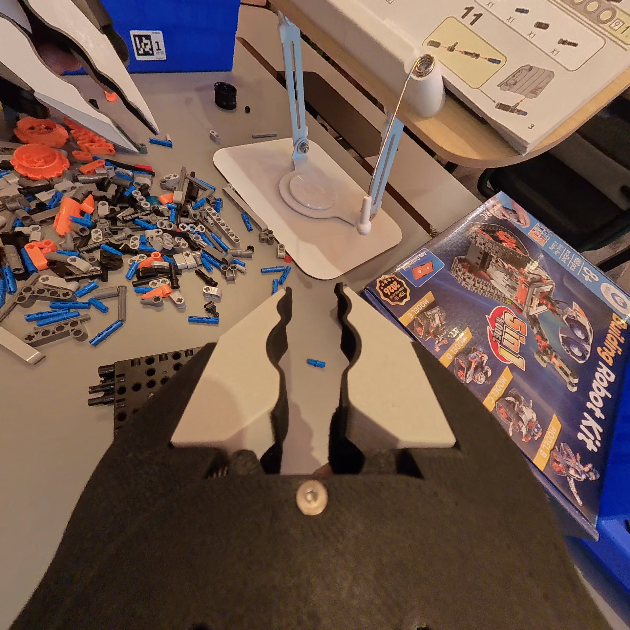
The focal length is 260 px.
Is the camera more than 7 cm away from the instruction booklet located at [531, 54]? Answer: yes
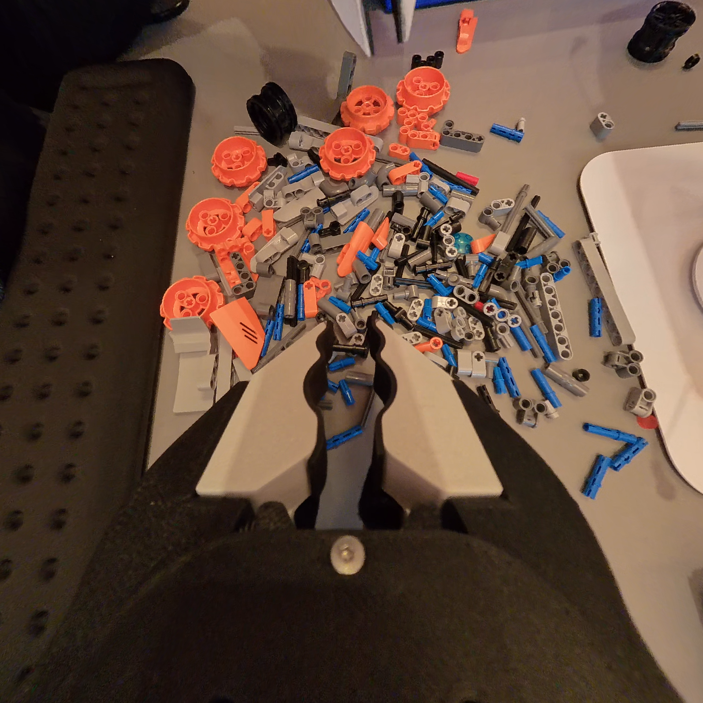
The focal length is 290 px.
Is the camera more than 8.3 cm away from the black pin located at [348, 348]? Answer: yes
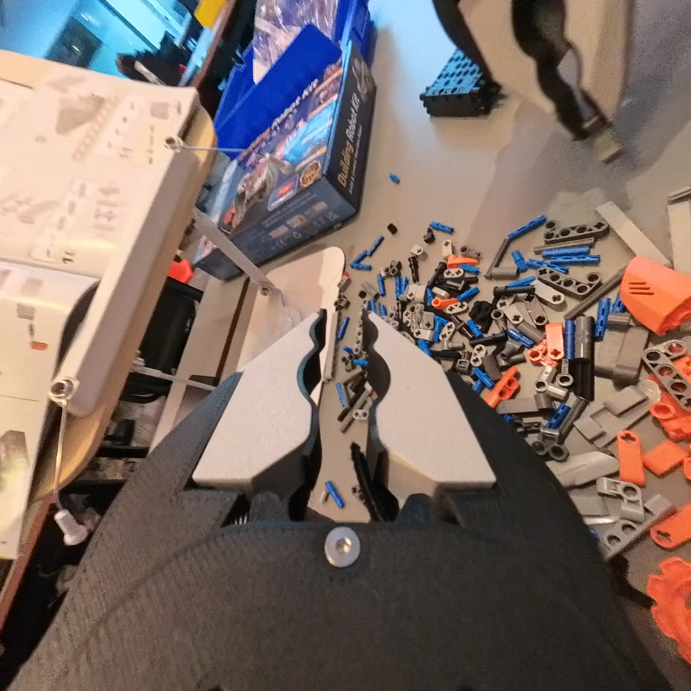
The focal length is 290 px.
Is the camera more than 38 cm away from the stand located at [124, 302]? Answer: no
